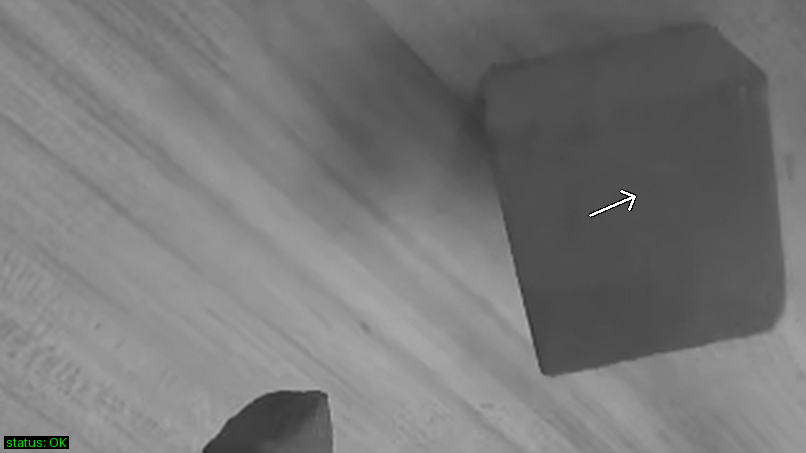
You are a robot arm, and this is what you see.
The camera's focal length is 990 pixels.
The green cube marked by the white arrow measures 40 millimeters across.
